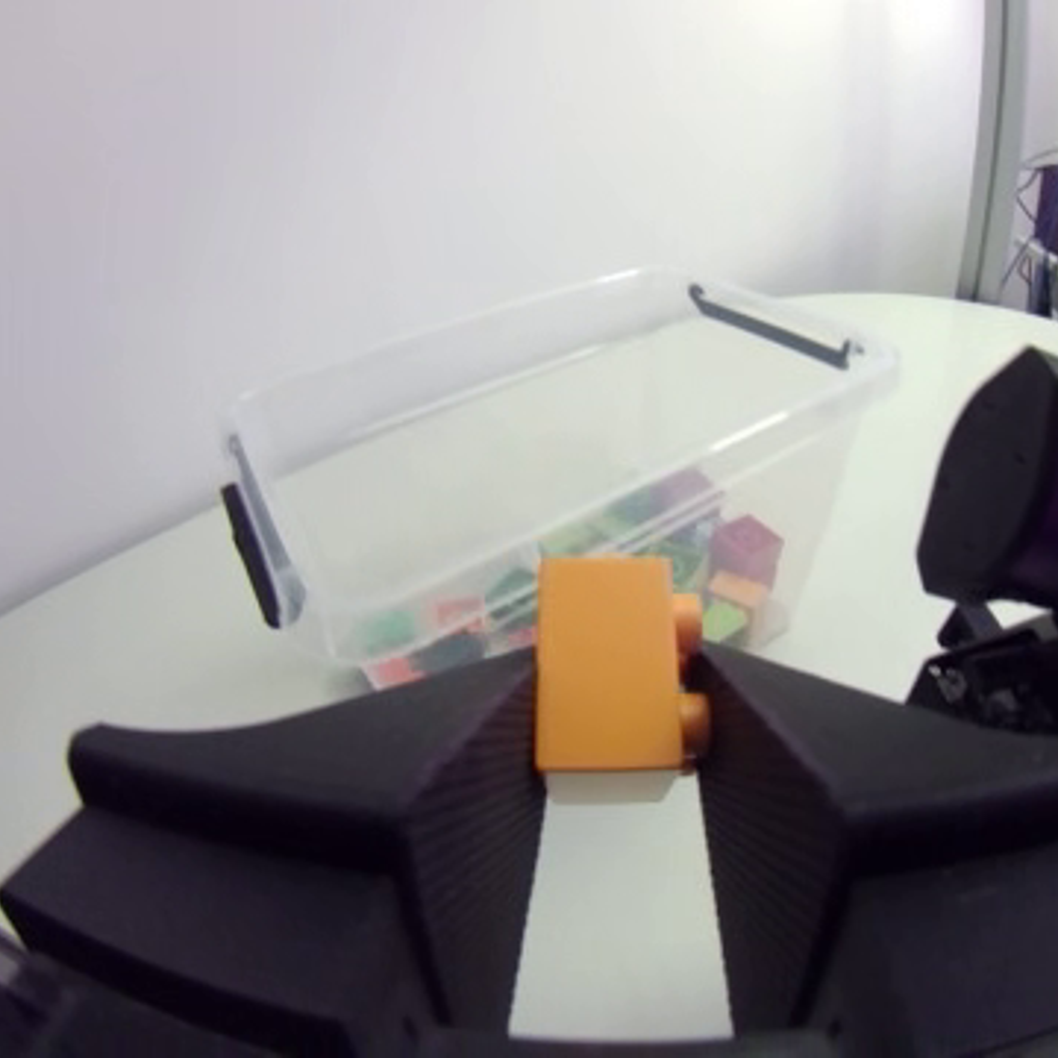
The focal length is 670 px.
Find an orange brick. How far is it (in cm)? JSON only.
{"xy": [612, 674], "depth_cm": 8.9}
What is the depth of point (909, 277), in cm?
120.5
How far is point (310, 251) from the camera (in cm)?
49.6
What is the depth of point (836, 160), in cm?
90.7
